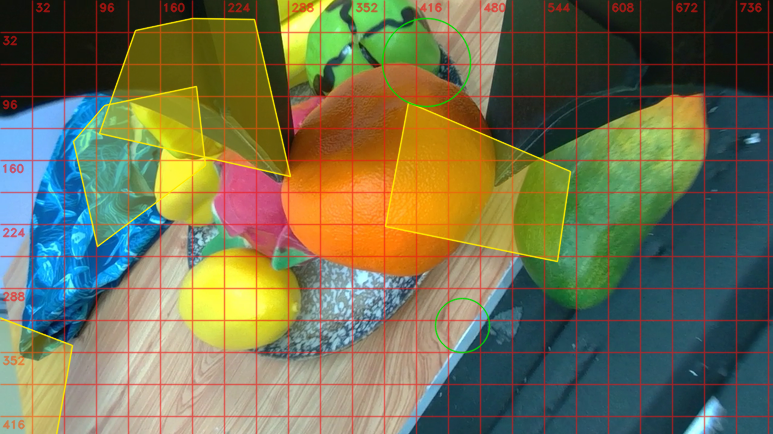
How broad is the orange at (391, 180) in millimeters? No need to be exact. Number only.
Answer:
67
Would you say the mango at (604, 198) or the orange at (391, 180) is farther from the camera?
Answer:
mango
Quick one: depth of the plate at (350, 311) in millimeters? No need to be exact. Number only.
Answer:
248
